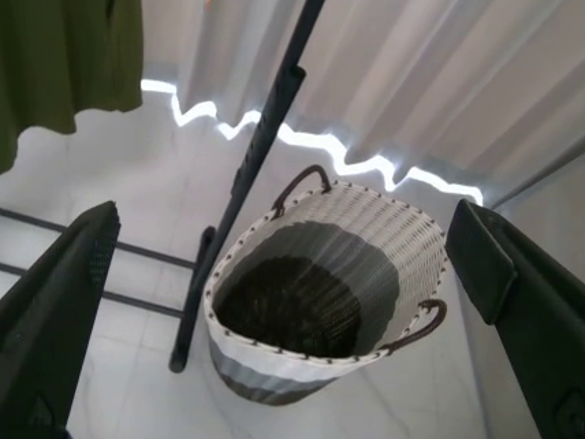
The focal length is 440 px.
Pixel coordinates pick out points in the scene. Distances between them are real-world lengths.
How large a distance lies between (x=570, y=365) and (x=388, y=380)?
44.92 inches

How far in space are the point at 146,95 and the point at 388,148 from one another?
80.8 cm

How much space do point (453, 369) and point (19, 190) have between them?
1280 millimetres

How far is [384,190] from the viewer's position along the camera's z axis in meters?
1.557

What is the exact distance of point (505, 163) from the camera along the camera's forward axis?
4.818 feet

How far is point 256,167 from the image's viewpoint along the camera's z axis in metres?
0.706

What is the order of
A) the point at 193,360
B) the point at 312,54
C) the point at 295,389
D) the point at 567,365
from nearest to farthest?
1. the point at 567,365
2. the point at 295,389
3. the point at 193,360
4. the point at 312,54

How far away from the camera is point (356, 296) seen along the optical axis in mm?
1110

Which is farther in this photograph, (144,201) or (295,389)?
(144,201)

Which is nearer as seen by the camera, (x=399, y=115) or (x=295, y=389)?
(x=295, y=389)

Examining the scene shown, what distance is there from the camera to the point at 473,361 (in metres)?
1.326

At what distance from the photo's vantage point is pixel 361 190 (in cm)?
90.2

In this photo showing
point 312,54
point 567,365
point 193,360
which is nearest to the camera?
point 567,365

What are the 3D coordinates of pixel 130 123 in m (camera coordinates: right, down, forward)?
(-0.498, -0.294, 1.323)

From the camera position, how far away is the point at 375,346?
0.866 m

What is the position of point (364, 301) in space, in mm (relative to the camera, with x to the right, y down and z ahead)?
(170, 198, 1087)

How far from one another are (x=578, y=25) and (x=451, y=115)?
1.161 feet

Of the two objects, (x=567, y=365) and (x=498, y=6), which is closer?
(x=567, y=365)

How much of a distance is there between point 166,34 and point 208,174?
41.3cm

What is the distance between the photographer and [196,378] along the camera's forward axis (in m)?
1.015

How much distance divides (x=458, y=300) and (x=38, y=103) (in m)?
1.266

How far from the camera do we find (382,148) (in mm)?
1503

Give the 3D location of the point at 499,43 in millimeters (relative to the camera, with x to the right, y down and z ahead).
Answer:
(505, -433, 1136)
